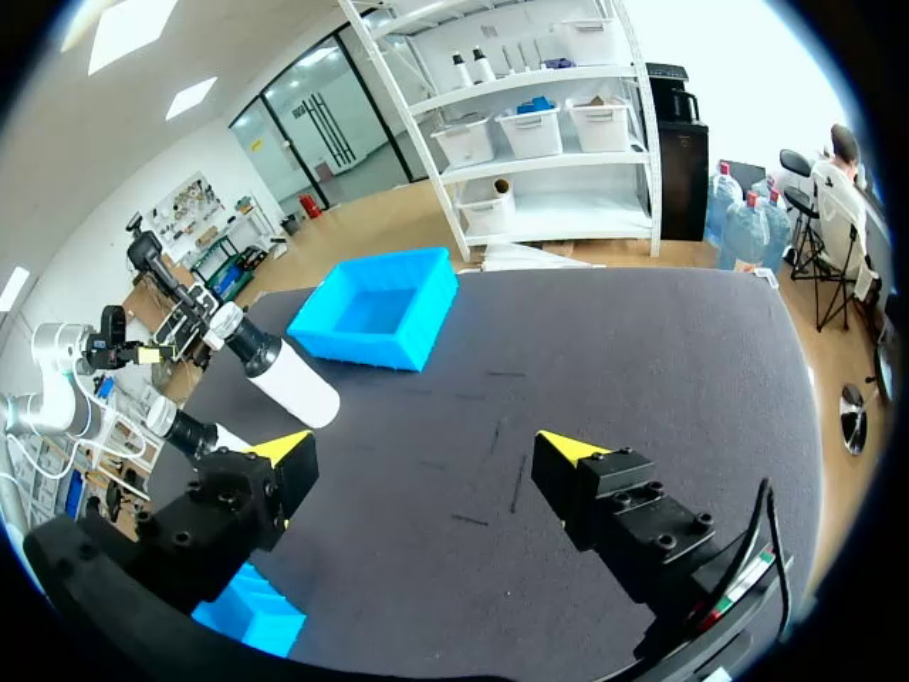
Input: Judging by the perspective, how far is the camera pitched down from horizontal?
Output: 46 deg.
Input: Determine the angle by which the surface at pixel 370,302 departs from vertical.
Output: 86 deg.
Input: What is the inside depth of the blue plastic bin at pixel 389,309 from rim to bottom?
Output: 6.7 cm.
